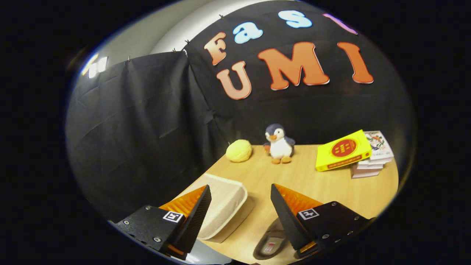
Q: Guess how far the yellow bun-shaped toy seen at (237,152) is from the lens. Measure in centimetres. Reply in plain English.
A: The depth is 73.2 centimeters.
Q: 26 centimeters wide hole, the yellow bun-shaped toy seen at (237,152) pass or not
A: Yes.
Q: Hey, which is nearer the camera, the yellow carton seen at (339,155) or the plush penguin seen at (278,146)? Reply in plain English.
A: The closer one is the yellow carton.
